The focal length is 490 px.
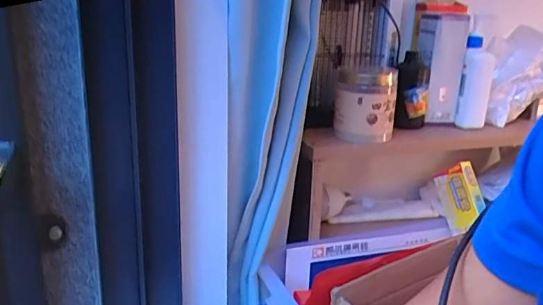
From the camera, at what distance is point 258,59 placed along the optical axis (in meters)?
0.55

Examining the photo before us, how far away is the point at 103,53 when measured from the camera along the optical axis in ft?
1.79

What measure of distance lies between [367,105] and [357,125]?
3.1 centimetres

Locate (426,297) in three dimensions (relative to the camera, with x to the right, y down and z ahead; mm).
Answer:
(121, 113, 378)

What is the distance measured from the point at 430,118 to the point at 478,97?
0.09 m

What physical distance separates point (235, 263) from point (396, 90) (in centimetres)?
34.0

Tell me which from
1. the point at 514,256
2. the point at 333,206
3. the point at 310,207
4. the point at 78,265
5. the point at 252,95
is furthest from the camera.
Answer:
the point at 333,206

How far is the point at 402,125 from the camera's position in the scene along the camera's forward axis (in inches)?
30.66

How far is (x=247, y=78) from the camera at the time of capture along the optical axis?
1.821 feet

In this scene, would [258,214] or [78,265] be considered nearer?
[78,265]

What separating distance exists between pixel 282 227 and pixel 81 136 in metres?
0.32

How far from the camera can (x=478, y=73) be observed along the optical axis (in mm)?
823

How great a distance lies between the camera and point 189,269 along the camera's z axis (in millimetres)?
677

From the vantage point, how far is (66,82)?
0.46 meters

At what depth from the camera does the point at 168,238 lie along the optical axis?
25.22 inches

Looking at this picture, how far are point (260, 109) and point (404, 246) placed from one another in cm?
34.1

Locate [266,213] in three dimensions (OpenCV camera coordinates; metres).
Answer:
(-0.007, 0.082, 0.649)

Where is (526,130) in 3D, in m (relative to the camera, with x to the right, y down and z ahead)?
(0.463, -0.040, 0.880)

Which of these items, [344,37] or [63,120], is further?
[344,37]

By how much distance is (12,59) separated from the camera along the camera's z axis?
43.8cm

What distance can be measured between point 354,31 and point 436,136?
22.1 centimetres

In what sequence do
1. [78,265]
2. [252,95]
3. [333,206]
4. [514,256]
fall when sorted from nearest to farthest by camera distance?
1. [514,256]
2. [78,265]
3. [252,95]
4. [333,206]

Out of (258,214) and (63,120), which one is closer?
(63,120)
